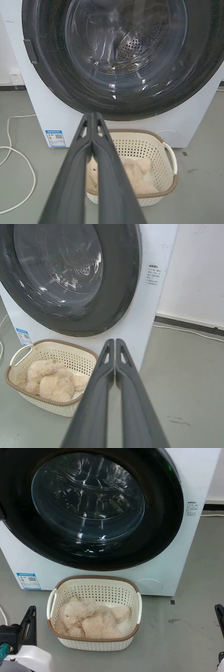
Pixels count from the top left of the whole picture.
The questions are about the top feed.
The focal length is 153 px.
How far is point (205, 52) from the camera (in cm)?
36.1
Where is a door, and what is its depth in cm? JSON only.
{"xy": [210, 62], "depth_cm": 36.9}
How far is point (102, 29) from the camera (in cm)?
42.0
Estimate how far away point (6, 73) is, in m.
1.104
